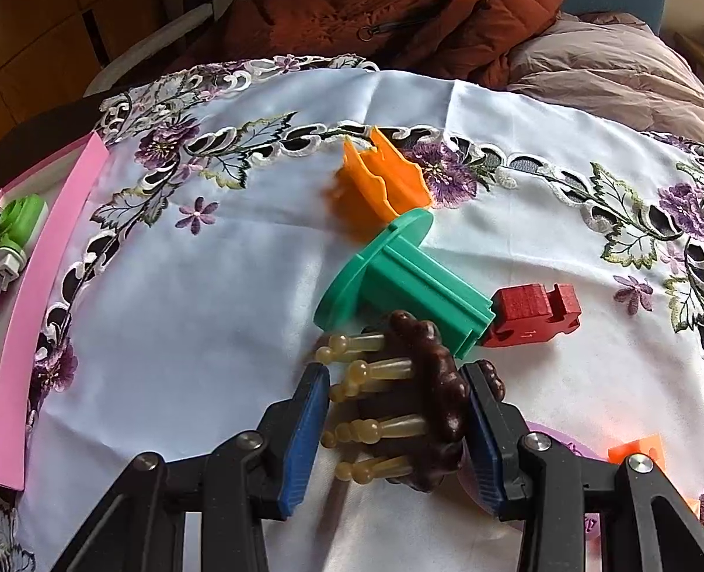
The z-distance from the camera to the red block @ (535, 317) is 13 cm.
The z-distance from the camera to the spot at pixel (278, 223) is 20 cm.
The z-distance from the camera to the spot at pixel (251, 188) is 22 cm.
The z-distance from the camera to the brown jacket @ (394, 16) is 43 cm.
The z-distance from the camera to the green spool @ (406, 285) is 14 cm.
